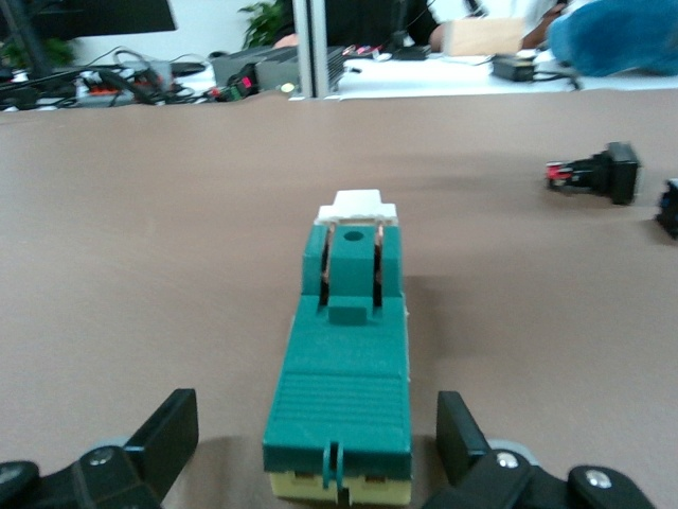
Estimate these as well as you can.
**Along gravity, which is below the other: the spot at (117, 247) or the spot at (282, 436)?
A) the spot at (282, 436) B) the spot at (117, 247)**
B

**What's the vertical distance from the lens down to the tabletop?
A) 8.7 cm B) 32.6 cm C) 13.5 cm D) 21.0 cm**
C

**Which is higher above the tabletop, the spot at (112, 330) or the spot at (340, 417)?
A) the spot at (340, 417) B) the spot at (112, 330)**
A

